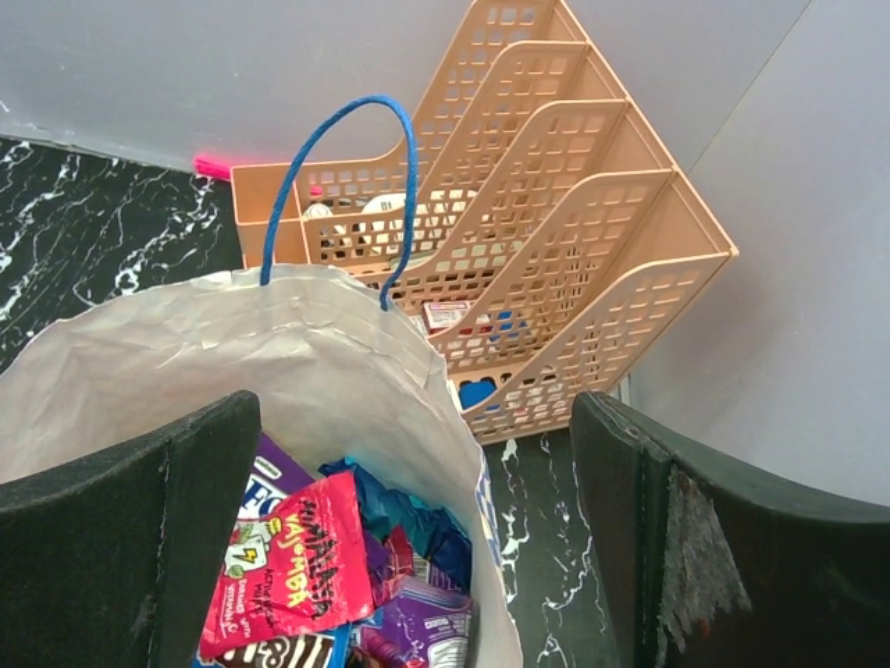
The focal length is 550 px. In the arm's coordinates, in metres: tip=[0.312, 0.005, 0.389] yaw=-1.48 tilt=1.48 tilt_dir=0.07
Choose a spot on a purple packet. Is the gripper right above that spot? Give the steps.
Purple packet: at (419, 629)
Where the gripper would land: (374, 565)
Offset right in the picture ~ 0.025 m
Offset up in the picture ~ -0.035 m
Picture right, in the arm's axes = (cos(yaw), sin(yaw)) = (cos(-1.48), sin(-1.48)) = (0.091, -0.996)
Picture up, in the arm's axes = (-sin(yaw), cos(yaw)) = (0.996, 0.091)
Move = offset right * picture right + offset up * picture up = 0.025 * (0.091, -0.996) + (-0.035) * (0.996, 0.091) = (-0.033, -0.028) m
Target = tip + move = (0.312, 0.005) + (-0.033, -0.028) = (0.279, -0.023) m
Length of the move = sqrt((-0.033)**2 + (-0.028)**2) = 0.043 m
Lined up (within 0.02 m)? 0.043 >= 0.02, so no
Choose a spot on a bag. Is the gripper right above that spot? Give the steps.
Bag: at (348, 382)
Where the gripper would land: (374, 565)
Offset right in the picture ~ -0.024 m
Offset up in the picture ~ 0.119 m
Picture right, in the arm's axes = (cos(yaw), sin(yaw)) = (cos(-1.48), sin(-1.48)) = (0.091, -0.996)
Picture up, in the arm's axes = (-sin(yaw), cos(yaw)) = (0.996, 0.091)
Move = offset right * picture right + offset up * picture up = -0.024 * (0.091, -0.996) + 0.119 * (0.996, 0.091) = (0.116, 0.035) m
Target = tip + move = (0.312, 0.005) + (0.116, 0.035) = (0.428, 0.040) m
Length of the move = sqrt(0.116**2 + 0.035**2) = 0.121 m
Lined up (within 0.02 m)? 0.121 >= 0.02, so no
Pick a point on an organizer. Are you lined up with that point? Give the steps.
Organizer: at (561, 221)
Where the gripper would land: (374, 565)
Offset right in the picture ~ 0.123 m
Offset up in the picture ~ 0.230 m
Picture right, in the arm's axes = (cos(yaw), sin(yaw)) = (cos(-1.48), sin(-1.48)) = (0.091, -0.996)
Picture up, in the arm's axes = (-sin(yaw), cos(yaw)) = (0.996, 0.091)
Move = offset right * picture right + offset up * picture up = 0.123 * (0.091, -0.996) + 0.230 * (0.996, 0.091) = (0.240, -0.102) m
Target = tip + move = (0.312, 0.005) + (0.240, -0.102) = (0.552, -0.097) m
Length of the move = sqrt(0.240**2 + (-0.102)**2) = 0.261 m
Lined up (within 0.02 m)? 0.261 >= 0.02, so no
